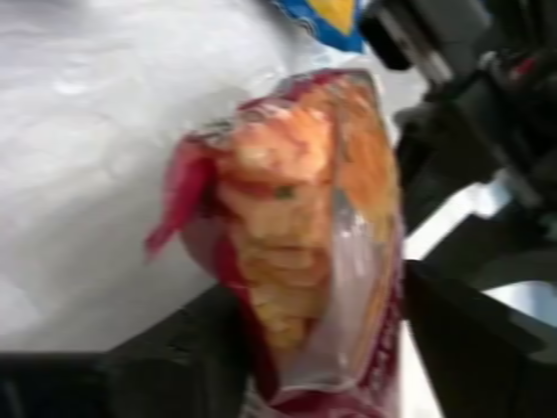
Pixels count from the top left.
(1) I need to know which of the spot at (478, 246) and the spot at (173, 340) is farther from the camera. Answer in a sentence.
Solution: It would be the spot at (478, 246).
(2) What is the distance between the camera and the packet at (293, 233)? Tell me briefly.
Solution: 2.8 inches or so.
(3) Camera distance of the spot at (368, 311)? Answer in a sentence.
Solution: The spot at (368, 311) sits about 3.2 inches away.
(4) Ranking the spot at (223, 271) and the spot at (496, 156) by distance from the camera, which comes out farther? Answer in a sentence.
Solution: The spot at (496, 156), it's more distant.
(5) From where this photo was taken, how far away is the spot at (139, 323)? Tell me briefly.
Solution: Looks like 4.0 inches.
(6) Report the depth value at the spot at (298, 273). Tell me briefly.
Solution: Maybe 2.9 inches.
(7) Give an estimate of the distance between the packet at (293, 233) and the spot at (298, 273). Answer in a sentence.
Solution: I'd say 0.3 inches.
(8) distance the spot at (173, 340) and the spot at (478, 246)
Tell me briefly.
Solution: ~5.5 inches
